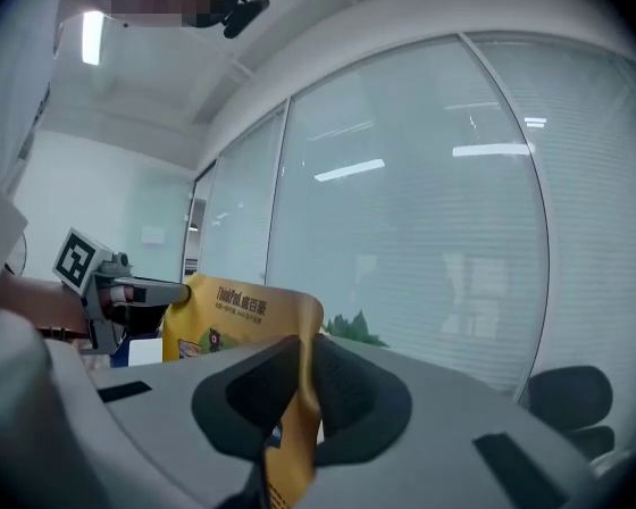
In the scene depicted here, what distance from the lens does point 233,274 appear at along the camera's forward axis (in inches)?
39.99

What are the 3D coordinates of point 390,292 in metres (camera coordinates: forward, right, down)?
(0.502, 0.221, 0.117)

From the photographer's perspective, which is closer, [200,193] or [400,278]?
[400,278]

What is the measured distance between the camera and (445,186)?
42.4 centimetres

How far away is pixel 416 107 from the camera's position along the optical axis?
0.468m

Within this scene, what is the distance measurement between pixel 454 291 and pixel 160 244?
2661mm

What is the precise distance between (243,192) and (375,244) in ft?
3.086

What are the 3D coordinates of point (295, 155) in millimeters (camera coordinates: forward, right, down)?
(801, -110, -513)

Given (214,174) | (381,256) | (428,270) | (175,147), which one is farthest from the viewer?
(175,147)

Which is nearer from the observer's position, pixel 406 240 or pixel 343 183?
pixel 406 240

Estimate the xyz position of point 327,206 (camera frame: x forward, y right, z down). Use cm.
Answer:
(66.4, 3.9, -19.1)

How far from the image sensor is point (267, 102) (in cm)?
104.0

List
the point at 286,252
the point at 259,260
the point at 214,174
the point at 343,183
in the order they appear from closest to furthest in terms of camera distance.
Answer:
1. the point at 343,183
2. the point at 286,252
3. the point at 259,260
4. the point at 214,174

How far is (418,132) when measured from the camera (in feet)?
1.538

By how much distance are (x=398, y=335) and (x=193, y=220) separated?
2.470 meters

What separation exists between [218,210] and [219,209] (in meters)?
0.024

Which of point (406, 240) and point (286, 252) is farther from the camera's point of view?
point (286, 252)

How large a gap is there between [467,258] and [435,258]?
8.7 cm

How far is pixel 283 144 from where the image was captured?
2.837ft

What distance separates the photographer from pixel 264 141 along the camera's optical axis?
1.001 meters

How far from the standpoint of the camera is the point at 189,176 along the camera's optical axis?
189.2 cm

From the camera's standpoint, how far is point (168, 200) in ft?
5.595

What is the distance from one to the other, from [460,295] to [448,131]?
0.511 metres
